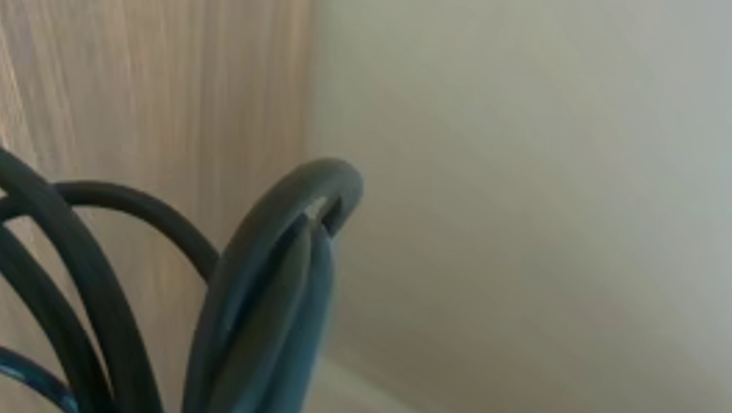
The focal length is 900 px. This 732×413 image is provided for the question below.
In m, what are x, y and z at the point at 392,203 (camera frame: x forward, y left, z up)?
(0.717, -0.017, 0.001)

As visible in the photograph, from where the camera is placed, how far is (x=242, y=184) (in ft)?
2.088

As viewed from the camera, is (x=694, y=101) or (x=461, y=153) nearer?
(x=694, y=101)

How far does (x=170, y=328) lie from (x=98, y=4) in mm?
315

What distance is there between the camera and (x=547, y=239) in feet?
2.157

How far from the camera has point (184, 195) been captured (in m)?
0.552

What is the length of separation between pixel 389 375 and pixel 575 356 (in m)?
0.225

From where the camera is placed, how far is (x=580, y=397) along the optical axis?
0.760 meters

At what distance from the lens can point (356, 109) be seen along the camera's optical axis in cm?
66.0

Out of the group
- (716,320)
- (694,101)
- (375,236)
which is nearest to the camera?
(694,101)

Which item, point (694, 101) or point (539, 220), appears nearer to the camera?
point (694, 101)

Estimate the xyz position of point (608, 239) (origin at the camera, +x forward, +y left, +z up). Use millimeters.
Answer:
(629, -152, -24)

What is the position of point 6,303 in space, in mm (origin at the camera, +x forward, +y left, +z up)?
(421, 177, -47)

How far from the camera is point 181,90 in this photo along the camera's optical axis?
490 mm

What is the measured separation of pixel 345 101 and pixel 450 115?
81 millimetres

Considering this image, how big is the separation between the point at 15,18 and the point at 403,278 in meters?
0.488

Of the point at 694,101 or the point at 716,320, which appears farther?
the point at 716,320

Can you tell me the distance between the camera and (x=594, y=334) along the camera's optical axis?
0.701 m

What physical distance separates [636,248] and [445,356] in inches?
9.78

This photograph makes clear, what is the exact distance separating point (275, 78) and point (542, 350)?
31.5cm

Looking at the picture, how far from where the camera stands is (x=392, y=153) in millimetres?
676

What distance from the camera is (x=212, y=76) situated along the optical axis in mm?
513

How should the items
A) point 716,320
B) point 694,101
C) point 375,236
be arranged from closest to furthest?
1. point 694,101
2. point 716,320
3. point 375,236
